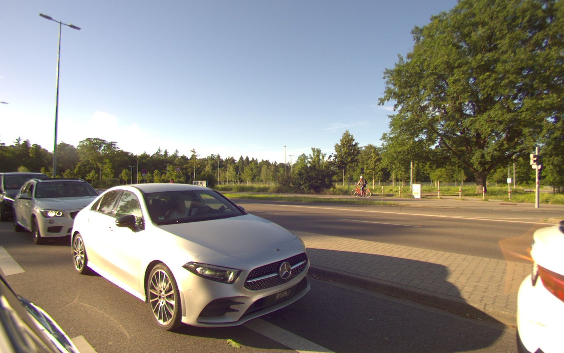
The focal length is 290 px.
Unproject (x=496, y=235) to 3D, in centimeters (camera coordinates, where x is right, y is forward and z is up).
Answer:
(559, 749, -150)

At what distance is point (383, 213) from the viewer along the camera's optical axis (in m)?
12.7

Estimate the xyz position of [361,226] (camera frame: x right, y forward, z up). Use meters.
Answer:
(2.62, 9.20, -1.55)

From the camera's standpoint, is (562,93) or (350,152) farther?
(350,152)

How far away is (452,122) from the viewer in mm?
29410

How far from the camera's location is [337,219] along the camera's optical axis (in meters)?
10.7

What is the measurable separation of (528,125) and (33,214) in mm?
30551

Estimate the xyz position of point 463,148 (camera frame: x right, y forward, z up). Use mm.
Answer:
(23222, 36570, 3291)

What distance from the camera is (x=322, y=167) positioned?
106 ft

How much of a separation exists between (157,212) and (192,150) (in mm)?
42136

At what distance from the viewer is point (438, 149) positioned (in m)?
34.1

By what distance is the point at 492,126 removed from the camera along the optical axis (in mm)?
23926

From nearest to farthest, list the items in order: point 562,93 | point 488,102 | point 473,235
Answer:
point 473,235 < point 562,93 < point 488,102

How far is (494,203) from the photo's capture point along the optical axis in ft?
63.6

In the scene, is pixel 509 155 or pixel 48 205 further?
pixel 509 155

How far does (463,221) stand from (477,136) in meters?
25.1

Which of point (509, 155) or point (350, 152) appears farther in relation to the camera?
point (509, 155)

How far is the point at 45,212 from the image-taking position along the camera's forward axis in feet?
22.5

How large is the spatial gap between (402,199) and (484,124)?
10.2 m

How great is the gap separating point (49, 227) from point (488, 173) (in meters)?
37.5

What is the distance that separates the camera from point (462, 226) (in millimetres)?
8863

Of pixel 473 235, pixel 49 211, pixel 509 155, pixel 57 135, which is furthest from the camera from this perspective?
pixel 509 155

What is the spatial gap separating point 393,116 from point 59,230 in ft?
114
